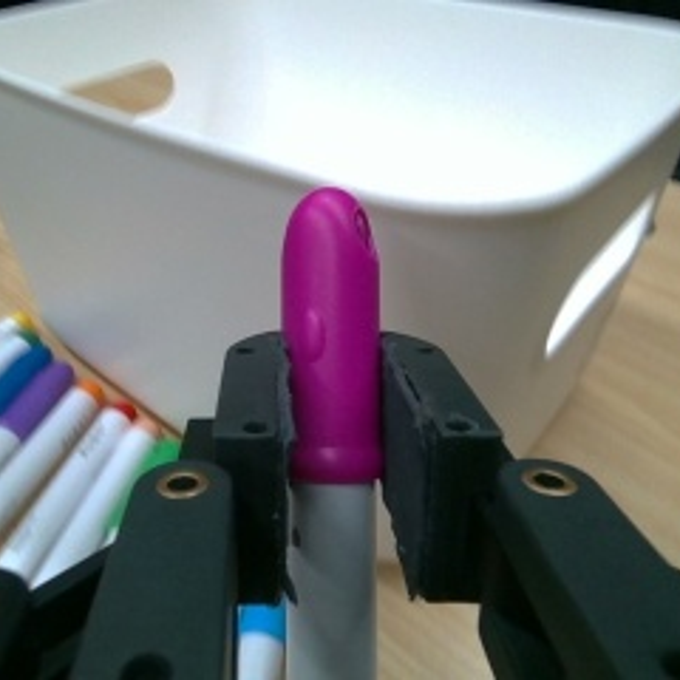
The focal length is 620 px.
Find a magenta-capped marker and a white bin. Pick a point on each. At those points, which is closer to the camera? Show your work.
Magenta-capped marker: at (327, 262), depth ≈ 9.3 cm
White bin: at (491, 114), depth ≈ 27.7 cm
Depths: 9.3 < 27.7
Answer: magenta-capped marker
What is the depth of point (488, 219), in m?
0.118
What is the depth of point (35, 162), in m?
0.214
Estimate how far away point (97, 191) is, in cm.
19.4
